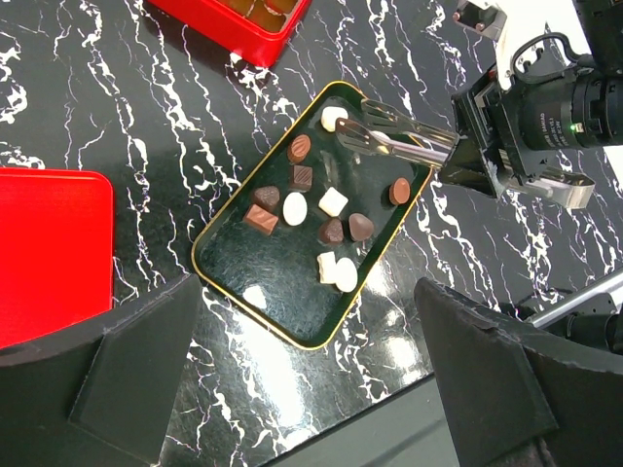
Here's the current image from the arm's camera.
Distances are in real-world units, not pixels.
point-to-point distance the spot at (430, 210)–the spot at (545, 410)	47.7 cm.
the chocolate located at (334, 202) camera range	45.7 cm.
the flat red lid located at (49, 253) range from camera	36.7 cm.
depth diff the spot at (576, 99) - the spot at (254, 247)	-17.9 cm.
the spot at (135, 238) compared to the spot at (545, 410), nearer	The spot at (545, 410).
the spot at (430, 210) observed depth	53.0 cm.
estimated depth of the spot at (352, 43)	54.6 cm.
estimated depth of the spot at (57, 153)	38.9 cm.
